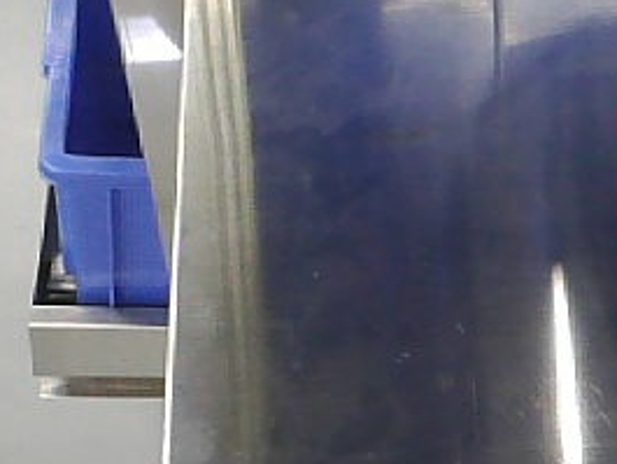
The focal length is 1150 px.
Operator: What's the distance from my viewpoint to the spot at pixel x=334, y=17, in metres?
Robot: 0.481
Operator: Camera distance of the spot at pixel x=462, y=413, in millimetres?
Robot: 344
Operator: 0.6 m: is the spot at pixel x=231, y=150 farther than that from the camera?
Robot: no
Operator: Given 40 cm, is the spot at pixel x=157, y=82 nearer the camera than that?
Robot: no
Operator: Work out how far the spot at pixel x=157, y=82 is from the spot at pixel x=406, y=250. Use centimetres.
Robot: 30.5
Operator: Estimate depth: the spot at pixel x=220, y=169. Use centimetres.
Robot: 41.9
